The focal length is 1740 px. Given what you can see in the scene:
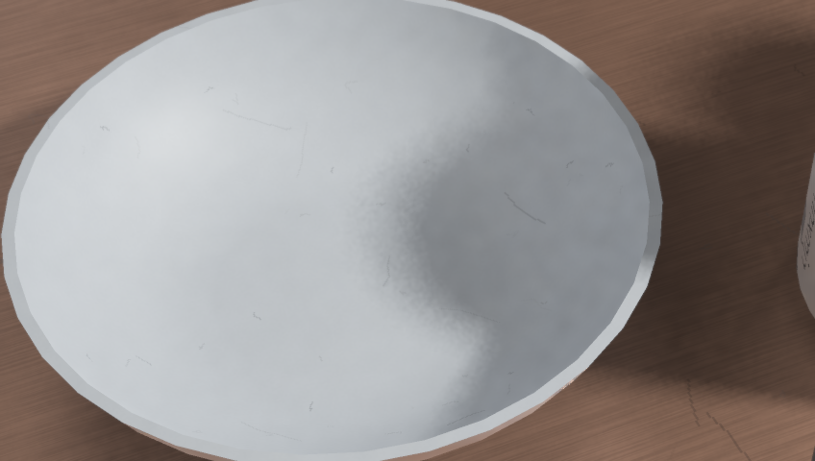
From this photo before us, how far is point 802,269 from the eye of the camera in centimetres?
42.1

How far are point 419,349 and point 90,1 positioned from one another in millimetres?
171

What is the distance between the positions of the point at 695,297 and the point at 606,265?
3.3cm

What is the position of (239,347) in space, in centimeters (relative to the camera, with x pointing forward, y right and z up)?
(42.1, -4.1, -2.8)

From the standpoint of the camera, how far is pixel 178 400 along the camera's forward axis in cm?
40.2

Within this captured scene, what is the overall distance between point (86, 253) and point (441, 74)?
0.105 metres

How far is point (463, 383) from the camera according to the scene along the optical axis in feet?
1.343

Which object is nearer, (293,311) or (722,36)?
(293,311)

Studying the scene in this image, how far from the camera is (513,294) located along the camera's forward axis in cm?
42.8

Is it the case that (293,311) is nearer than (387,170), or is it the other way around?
(293,311)

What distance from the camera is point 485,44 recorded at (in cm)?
45.5

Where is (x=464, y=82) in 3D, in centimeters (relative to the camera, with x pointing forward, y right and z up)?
(45.9, 1.5, 3.9)

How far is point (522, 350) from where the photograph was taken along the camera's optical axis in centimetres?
41.1

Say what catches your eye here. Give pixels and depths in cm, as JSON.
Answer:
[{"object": "bowl", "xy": [332, 230], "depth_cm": 44.7}]

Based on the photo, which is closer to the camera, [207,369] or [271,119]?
[207,369]

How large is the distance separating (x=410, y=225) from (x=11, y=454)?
115 millimetres

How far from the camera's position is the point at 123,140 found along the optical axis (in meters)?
0.446

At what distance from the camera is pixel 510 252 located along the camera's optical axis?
438 mm
